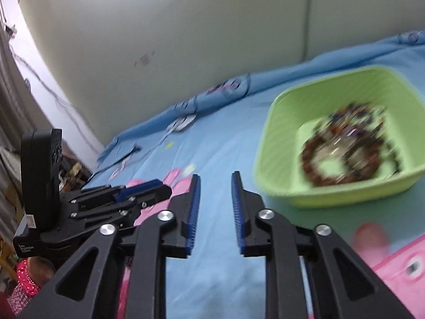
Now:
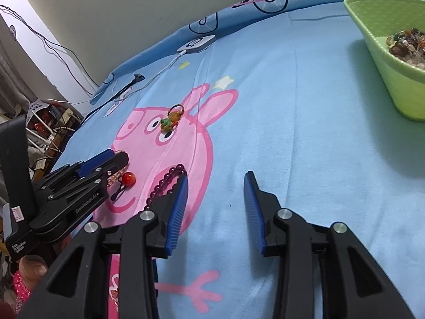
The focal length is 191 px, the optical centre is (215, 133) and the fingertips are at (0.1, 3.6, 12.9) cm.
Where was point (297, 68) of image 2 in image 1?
[245, 157]
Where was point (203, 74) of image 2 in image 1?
[179, 157]
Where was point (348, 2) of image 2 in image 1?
[278, 99]
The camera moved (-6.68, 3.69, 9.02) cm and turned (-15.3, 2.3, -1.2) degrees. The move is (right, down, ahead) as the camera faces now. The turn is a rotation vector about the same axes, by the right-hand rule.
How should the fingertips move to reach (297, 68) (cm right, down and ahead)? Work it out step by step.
Match in image 1: (245, 157)
Lens distortion: too large to triangulate
Depth by eye ≈ 18.1 cm
Right of the camera ≈ 8.7 cm
Down from the camera ≈ -7.0 cm
Offset = (right, down, depth) − fingertips = (8.7, -7.0, 18.1) − (0.1, 3.6, 12.9) = (8.6, -10.6, 5.2) cm
Between the fingers? no
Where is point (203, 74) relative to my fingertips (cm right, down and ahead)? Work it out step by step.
Match in image 1: (179, 157)
Lens distortion: small
Without the rotation = (179, 157) rotated by (15.3, -2.3, 1.2) degrees = (171, 105)
Disparity in x = 171 − 203 = -32 px
Pixels from centre = 171 − 215 = -44 px
Depth = (focal length × move right − pixels from centre × move ahead) / disparity = (191 × (-6.68) − (-44) × 9.02) / (-32) = (-1275.88 − (-396.88)) / (-32) = -879 / (-32) = 27.5 cm
Right of the camera ≈ -1.8 cm
Down from the camera ≈ -8.9 cm
Offset = (right, down, depth) − fingertips = (-1.8, -8.9, 27.5) − (0.1, 3.6, 12.9) = (-1.9, -12.5, 14.6) cm
Between the fingers? no
